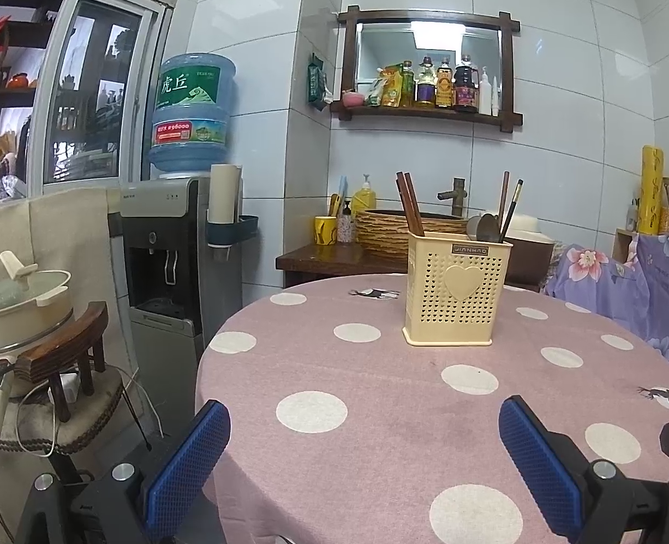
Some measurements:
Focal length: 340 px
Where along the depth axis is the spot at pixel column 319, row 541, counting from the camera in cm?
Close to 16.8 cm.
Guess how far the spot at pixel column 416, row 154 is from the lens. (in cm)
It's about 128.3 cm away.
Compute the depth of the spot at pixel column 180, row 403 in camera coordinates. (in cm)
Roughly 102.7 cm from the viewpoint.
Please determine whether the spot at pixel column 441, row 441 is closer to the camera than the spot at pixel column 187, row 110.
yes
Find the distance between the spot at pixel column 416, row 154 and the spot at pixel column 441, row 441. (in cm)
roughly 122.4 cm
